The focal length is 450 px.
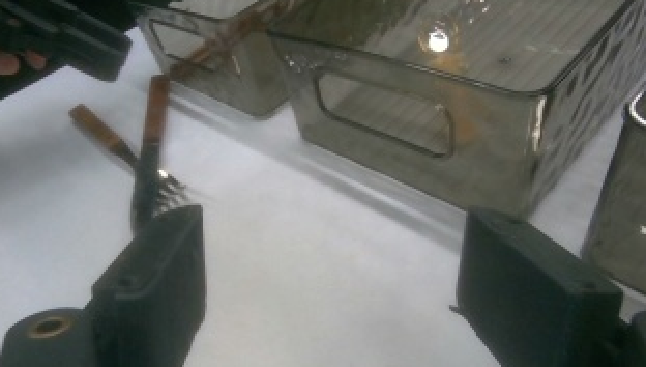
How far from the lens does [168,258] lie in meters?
0.074

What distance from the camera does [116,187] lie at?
1.000ft

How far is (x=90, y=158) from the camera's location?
0.337 metres

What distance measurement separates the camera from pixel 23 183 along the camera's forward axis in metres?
0.329

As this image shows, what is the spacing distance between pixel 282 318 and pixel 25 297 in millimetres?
159

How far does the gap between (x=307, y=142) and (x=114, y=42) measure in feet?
0.525

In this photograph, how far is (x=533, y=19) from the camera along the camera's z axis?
347mm

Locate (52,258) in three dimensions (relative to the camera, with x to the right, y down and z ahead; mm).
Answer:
(-168, 46, 266)

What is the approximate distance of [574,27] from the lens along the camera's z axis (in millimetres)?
329

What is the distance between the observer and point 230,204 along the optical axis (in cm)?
27.1

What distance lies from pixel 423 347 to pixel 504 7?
0.292 metres

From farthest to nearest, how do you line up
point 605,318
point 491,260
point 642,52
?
point 642,52 → point 491,260 → point 605,318

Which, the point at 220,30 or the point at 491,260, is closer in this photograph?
the point at 491,260

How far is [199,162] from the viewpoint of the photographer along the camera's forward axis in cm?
30.6

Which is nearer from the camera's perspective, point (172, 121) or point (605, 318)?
point (605, 318)

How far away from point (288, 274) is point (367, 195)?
0.064 m

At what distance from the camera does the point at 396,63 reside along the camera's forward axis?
20.2 centimetres

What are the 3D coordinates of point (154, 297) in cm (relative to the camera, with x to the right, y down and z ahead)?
(-2.5, 1.7, 6.5)

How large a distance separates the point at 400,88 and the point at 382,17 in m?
0.136

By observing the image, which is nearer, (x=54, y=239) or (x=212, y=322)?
(x=212, y=322)

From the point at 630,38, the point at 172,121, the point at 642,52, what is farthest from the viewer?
the point at 172,121

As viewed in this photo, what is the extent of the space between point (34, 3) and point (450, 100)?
289 millimetres

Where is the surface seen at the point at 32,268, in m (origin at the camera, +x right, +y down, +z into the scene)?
(-0.180, 0.052, 0.262)
